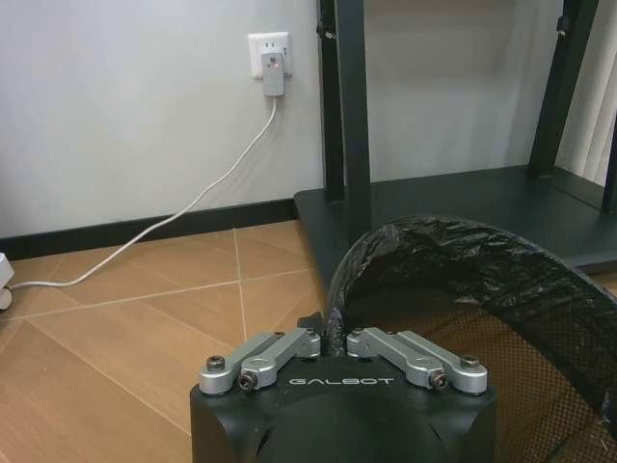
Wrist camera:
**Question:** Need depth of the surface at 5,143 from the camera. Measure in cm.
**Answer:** 77.1 centimeters

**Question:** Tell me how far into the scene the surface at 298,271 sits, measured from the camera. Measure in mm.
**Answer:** 790 millimeters

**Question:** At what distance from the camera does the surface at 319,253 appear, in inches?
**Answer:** 26.9 inches

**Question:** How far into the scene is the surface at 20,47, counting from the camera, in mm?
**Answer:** 703 millimeters

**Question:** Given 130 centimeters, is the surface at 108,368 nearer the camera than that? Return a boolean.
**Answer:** true

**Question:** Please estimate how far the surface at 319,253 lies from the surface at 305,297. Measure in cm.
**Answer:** 9.3 centimeters

